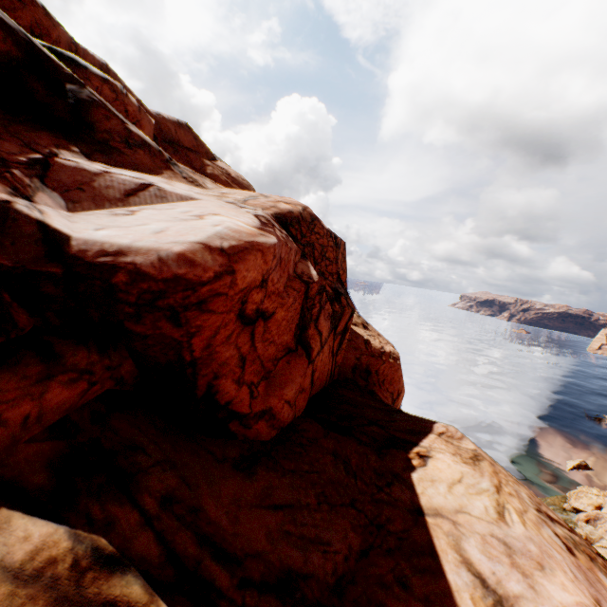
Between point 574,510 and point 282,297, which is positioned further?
point 574,510

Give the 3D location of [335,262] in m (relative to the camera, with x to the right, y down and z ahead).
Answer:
(1.46, -1.90, 13.95)

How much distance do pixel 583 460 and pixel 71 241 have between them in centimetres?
5619

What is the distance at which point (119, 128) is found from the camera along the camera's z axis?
12.0 metres

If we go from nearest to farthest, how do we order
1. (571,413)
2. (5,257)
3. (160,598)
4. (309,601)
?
(160,598) → (309,601) → (5,257) → (571,413)

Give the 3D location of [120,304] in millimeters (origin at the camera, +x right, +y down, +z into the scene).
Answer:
(-3722, 29, 6188)

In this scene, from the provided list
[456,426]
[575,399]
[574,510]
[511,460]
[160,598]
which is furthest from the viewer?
[575,399]

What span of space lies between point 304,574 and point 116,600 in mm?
3113

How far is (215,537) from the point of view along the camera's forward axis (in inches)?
211

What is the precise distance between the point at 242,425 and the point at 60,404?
4.01 m

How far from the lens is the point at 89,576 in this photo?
3.80m

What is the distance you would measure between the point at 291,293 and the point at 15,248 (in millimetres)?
6545

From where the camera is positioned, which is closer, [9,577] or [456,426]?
[9,577]

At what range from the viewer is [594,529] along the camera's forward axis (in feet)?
77.9

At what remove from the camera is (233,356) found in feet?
26.0

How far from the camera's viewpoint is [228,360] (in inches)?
306

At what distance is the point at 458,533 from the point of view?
6.77 metres

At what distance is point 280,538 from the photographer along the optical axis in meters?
5.89

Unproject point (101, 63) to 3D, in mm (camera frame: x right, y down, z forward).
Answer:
(-11860, -14148, 17859)

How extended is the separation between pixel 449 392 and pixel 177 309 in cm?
6275

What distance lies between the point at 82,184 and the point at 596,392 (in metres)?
99.8

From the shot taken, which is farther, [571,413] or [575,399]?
[575,399]

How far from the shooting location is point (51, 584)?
3.52 m
